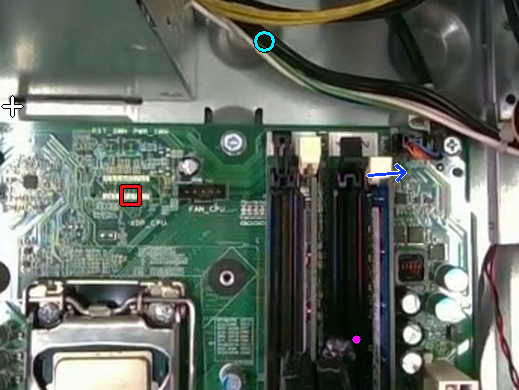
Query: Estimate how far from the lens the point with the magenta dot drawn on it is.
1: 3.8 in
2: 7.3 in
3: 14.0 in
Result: 2: 7.3 in
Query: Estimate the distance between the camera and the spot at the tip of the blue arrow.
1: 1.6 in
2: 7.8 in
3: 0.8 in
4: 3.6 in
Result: 2: 7.8 in
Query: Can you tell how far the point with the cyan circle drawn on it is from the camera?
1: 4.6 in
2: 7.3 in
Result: 2: 7.3 in
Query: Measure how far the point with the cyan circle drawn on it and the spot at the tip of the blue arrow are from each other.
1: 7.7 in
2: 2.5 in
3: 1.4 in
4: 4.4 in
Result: 2: 2.5 in
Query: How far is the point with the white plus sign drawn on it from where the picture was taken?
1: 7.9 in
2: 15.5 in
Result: 1: 7.9 in
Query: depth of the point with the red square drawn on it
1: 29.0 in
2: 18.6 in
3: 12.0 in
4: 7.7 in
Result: 4: 7.7 in
